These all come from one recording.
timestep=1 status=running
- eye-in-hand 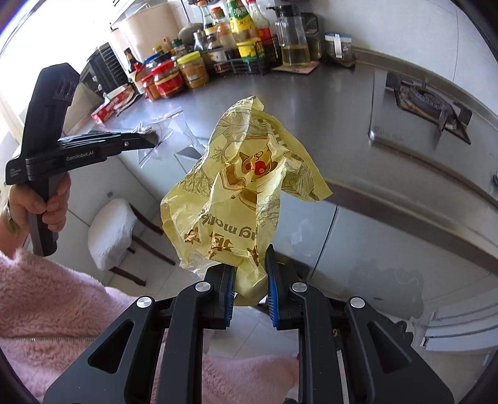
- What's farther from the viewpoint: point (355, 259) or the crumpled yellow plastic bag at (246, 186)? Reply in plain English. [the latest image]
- Point (355, 259) is more distant.
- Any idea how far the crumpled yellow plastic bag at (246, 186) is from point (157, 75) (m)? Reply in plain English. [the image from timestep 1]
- I get 0.552m.
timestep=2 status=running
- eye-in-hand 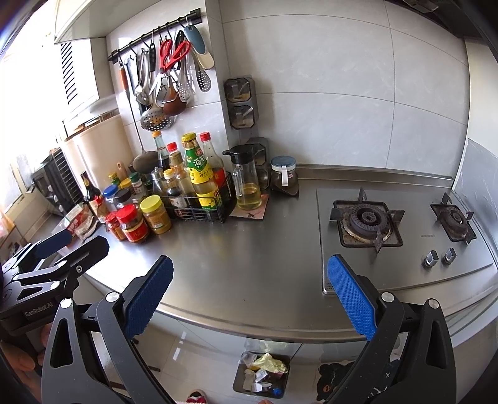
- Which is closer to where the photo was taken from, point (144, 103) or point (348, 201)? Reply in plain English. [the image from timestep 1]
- It's point (348, 201).
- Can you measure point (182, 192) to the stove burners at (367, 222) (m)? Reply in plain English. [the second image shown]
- Looks like 0.555m.
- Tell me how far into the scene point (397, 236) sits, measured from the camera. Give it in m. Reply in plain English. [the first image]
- Somewhere near 0.229m.
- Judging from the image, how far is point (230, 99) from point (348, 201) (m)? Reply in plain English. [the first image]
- It comes to 0.322m.
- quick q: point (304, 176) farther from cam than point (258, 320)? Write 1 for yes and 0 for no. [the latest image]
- 1
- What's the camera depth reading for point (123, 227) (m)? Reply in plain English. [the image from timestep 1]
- About 0.765m.
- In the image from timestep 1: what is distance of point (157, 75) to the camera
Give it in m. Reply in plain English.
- Roughly 0.427m from the viewpoint.
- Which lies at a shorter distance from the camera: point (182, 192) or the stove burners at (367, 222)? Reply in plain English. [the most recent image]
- Pretty sure it's the stove burners at (367, 222).
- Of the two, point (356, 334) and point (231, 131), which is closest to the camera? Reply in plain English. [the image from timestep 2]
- I'd say point (356, 334).
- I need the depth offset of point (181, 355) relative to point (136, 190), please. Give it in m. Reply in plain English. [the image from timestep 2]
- Point (181, 355) is 0.270m farther back.
